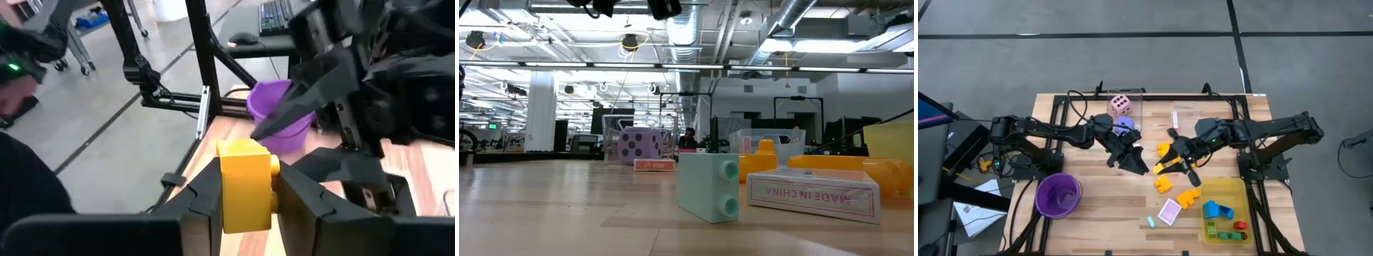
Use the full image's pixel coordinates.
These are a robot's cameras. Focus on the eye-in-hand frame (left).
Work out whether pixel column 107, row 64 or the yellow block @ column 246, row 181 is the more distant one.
It would be pixel column 107, row 64.
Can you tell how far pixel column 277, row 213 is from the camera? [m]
It's roughly 0.09 metres from the lens.
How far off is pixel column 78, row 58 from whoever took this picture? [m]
About 2.94 metres.
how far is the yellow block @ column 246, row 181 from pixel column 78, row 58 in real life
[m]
I get 3.56 metres.
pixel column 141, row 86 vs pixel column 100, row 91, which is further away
Pixel column 100, row 91 is further.
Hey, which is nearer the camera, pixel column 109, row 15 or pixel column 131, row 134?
Pixel column 109, row 15, I think.
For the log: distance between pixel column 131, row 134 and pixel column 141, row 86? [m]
1.39 metres or so.
